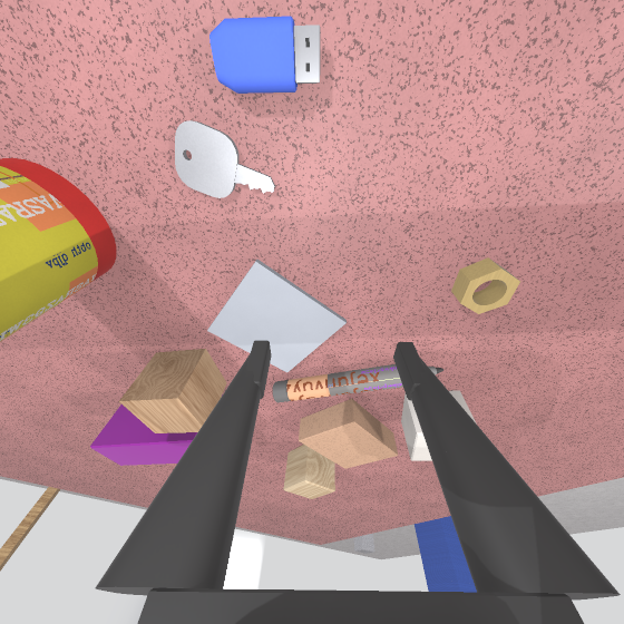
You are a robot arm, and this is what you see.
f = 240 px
What distance is there between the tile near (275, 318) and the nut near (488, 294)? [m] Answer: 0.131 m
Please compare the key near (213, 162) and the tile near (275, 318) and say which is nearer to the camera. Answer: the key
Work out whether the box near (348, 435) or the nut near (488, 294) is the more distant one. Answer: the box
Tell me the distance from the viewpoint to the cube near (175, 391). [m] Answer: 0.163 m
Does the plug near (265, 54) or the point at (291, 257) sit farther from the camera? Answer: the point at (291, 257)
Quick one: depth of the point at (252, 242)? [m] Answer: 0.137 m
If I'm looking through this camera, how far away is the block near (309, 474)? [m] Answer: 0.256 m
what depth is the point at (110, 230) at
[m] Answer: 0.137 m
